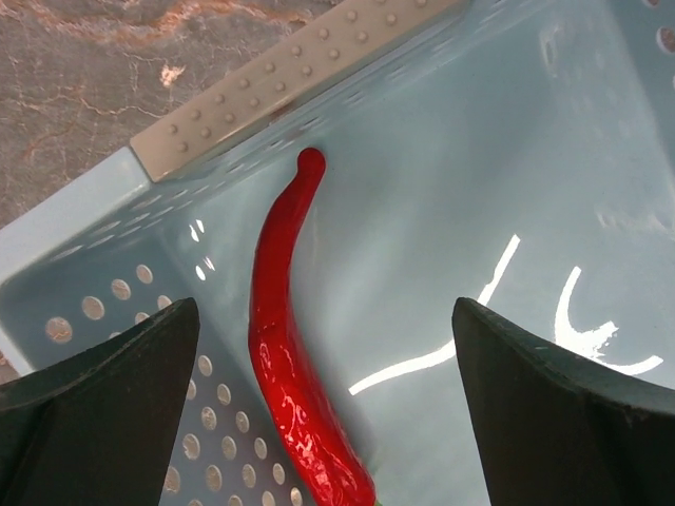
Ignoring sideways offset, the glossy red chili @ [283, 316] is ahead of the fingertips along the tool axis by 1.2 cm.
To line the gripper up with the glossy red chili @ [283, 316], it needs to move 1.6 cm to the left.
